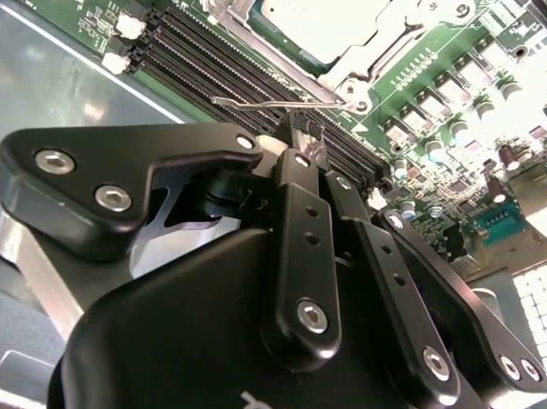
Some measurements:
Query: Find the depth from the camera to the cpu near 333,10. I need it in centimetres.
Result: 15.4
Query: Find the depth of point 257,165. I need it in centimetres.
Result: 12.2
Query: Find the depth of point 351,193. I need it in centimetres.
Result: 13.2
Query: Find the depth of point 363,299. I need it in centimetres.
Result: 9.2
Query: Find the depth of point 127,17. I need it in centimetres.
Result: 15.9
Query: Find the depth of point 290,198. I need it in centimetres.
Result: 10.0
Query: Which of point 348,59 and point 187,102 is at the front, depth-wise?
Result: point 348,59
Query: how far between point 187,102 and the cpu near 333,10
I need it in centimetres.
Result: 8.9
